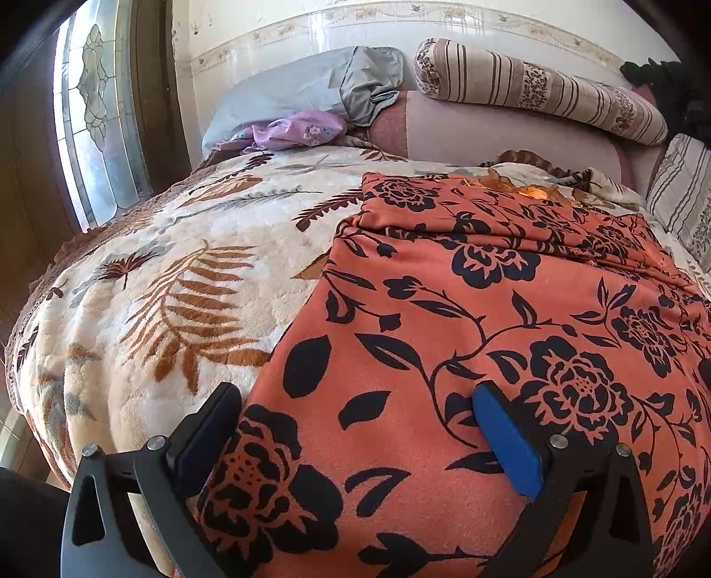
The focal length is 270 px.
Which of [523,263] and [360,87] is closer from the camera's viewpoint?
[523,263]

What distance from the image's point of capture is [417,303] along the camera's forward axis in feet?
0.490

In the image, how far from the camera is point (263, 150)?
0.586 m

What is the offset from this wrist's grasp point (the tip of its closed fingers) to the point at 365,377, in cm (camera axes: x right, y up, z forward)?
(0.5, 0.5, -1.9)

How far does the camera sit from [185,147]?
0.860m

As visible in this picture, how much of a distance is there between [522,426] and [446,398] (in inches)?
1.40

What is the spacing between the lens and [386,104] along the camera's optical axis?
0.537m

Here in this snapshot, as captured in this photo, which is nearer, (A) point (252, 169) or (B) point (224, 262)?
(B) point (224, 262)

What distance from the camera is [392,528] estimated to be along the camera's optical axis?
0.211ft

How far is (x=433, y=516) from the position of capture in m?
0.065

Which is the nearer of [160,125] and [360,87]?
[360,87]

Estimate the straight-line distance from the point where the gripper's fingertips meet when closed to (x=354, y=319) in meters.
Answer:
0.029

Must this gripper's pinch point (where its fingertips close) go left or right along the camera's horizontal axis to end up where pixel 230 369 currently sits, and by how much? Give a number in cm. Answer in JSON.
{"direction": "left", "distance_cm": 6.0}

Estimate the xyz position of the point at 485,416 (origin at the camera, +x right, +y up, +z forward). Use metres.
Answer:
(0.048, -0.041, 0.086)

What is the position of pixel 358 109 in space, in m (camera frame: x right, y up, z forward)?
(0.010, 0.489, 0.548)

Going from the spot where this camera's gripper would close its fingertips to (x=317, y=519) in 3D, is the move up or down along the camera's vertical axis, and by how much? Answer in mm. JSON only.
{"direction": "down", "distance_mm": 35}

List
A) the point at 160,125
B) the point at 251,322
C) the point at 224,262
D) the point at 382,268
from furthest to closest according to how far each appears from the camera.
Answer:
the point at 160,125 → the point at 224,262 → the point at 382,268 → the point at 251,322

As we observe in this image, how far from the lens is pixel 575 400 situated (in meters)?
0.087

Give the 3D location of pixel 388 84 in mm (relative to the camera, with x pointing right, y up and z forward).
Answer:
(94, 617, 569)

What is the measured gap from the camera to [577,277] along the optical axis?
14.3 centimetres

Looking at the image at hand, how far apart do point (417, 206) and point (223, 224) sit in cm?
22.0

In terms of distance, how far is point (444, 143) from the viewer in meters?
0.530

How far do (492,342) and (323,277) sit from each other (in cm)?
10.3

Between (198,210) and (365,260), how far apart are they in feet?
1.053

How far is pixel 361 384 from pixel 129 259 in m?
0.310

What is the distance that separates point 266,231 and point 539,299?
245mm

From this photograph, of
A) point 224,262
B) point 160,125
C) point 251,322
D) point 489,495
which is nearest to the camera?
point 489,495
